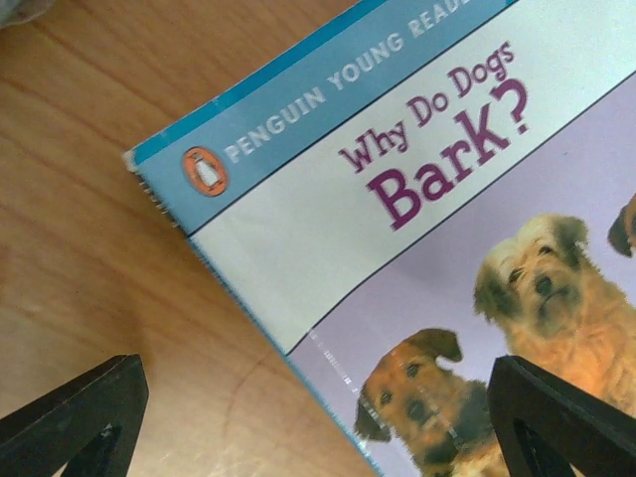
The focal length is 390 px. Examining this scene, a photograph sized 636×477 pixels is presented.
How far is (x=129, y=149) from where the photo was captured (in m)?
0.10

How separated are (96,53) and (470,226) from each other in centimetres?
11.0

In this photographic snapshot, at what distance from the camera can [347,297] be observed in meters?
0.11

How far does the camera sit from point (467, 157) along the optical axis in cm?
11.4

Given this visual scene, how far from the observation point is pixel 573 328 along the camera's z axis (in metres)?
0.13

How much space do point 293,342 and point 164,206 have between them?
0.158ft

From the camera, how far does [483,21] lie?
109 mm

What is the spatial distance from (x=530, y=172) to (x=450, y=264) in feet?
0.13

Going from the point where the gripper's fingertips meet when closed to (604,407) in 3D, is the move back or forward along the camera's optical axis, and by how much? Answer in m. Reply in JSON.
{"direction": "back", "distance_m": 0.028}

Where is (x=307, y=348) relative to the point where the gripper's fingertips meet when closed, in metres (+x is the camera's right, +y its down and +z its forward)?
(-0.003, -0.005, 0.012)

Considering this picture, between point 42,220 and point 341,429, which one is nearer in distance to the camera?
point 42,220

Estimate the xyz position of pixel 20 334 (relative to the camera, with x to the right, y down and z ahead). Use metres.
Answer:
(-0.071, 0.023, 0.092)

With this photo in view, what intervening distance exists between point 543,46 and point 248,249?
10.5 cm

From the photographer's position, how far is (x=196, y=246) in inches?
3.69

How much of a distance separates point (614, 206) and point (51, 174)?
16.8 centimetres

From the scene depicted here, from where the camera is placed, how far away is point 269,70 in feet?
0.32

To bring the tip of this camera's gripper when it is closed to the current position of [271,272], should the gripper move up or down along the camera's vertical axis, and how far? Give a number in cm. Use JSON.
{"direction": "up", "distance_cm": 2.6}

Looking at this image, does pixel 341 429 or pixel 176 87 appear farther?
pixel 341 429

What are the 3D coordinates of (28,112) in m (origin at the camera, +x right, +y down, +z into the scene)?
(-0.066, -0.029, 0.088)

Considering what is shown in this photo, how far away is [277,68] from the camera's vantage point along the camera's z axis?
9.8 centimetres

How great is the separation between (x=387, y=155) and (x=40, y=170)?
0.284ft

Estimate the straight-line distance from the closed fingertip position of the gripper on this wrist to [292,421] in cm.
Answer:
3.0

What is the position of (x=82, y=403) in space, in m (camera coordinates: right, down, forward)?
(-0.043, 0.030, 0.071)

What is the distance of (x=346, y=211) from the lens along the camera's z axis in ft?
0.35

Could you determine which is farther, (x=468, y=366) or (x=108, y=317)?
(x=468, y=366)
